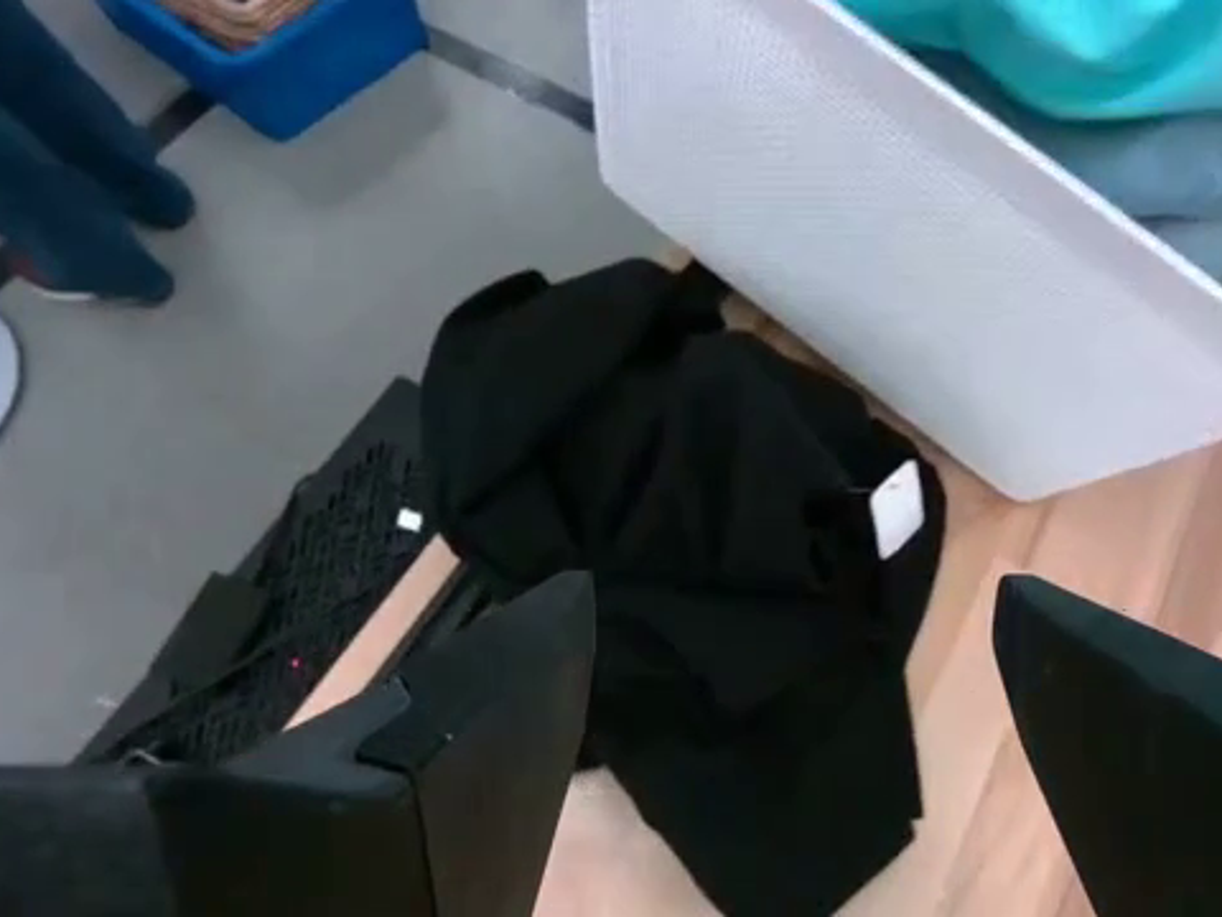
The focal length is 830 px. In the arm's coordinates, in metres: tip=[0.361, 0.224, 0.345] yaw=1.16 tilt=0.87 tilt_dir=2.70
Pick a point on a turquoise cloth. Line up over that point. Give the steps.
Turquoise cloth: at (1098, 59)
Spot straight below the gripper: (729, 843)
Offset right in the picture ≈ 0.117 m
Offset up in the picture ≈ 0.216 m
Picture right, in the arm's axes = (cos(yaw), sin(yaw)) = (cos(1.16), sin(1.16)) = (0.399, 0.917)
Picture up, in the arm's axes = (-sin(yaw), cos(yaw)) = (-0.917, 0.399)
Move = offset right × picture right + offset up × picture up = 0.117 × (0.399, 0.917) + 0.216 × (-0.917, 0.399) = (-0.151, 0.193) m
Goal = tip + move = (0.361, 0.224) + (-0.151, 0.193) = (0.210, 0.417) m
Length of the move = √((-0.151)² + 0.193²) = 0.245 m
Lined up before moving (within 0.02 m)? 0.245 ≥ 0.02, so no
